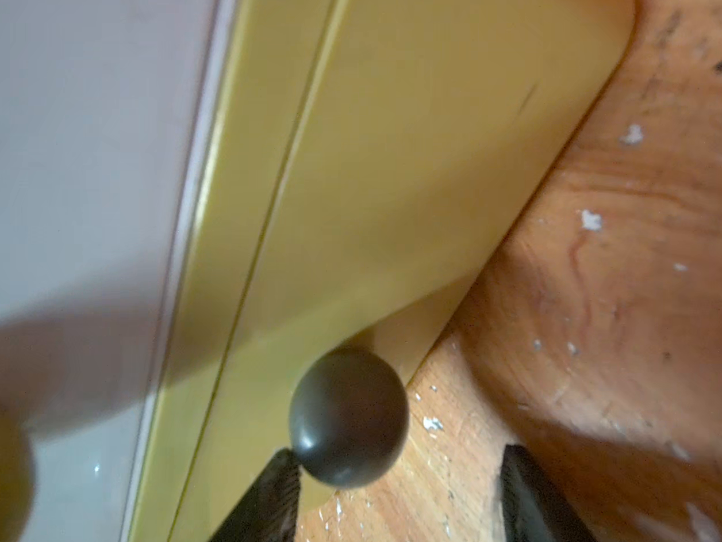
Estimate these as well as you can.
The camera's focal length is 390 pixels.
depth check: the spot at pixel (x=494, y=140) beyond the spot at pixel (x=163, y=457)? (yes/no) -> no
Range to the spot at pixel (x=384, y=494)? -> around 0.142 metres
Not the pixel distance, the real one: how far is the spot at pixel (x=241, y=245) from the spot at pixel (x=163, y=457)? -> around 0.061 metres
